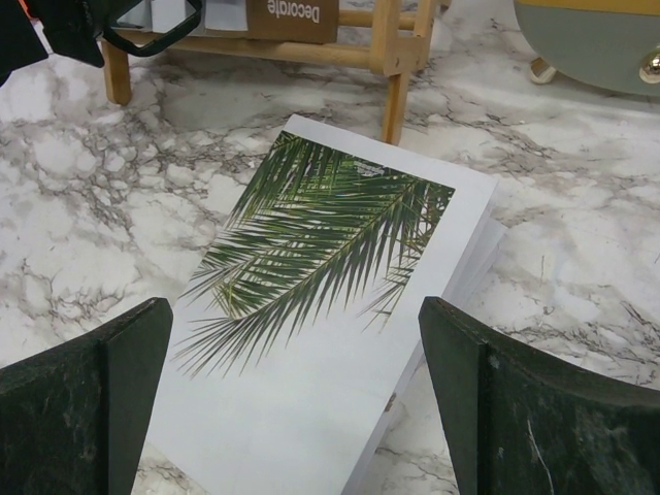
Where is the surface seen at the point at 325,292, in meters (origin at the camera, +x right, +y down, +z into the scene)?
(-0.003, 0.030, 0.304)

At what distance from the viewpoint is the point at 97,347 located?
0.10m

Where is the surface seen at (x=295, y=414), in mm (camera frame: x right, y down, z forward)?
(-22, 104, 278)

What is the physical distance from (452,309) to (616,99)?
37.9cm

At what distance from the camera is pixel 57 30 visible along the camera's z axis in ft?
0.76

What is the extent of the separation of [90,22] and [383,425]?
11.22 inches

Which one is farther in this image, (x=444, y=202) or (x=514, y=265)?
(x=514, y=265)

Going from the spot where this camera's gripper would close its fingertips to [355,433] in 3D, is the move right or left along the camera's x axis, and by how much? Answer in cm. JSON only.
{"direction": "right", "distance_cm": 2.7}

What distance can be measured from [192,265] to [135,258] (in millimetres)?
68

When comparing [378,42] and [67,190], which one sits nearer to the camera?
[378,42]

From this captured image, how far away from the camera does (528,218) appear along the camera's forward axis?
37.7cm

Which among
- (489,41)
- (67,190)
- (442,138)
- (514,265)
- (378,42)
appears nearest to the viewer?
(378,42)

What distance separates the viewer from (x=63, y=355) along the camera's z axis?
9.2cm

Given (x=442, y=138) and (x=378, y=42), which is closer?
(x=378, y=42)

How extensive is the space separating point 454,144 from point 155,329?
0.35 metres

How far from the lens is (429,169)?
32.1cm

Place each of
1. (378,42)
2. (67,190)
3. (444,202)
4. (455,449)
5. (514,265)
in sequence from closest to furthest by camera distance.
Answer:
(455,449)
(444,202)
(378,42)
(514,265)
(67,190)

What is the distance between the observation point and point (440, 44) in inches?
18.44

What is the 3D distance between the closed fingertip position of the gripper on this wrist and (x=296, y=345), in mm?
153

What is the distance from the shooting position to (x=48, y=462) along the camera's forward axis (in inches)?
3.04

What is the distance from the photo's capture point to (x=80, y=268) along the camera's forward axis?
0.46 metres

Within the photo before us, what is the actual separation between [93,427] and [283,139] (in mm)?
300

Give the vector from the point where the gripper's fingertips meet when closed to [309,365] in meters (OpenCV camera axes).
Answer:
(-0.001, 0.057, 0.138)

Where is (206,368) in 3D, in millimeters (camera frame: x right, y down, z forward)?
(-86, 84, 307)

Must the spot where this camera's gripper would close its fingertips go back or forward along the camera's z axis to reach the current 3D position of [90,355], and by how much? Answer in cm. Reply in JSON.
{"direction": "back", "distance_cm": 5.6}

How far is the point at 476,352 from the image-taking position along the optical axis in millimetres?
102

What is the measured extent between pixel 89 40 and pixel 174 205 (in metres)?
0.24
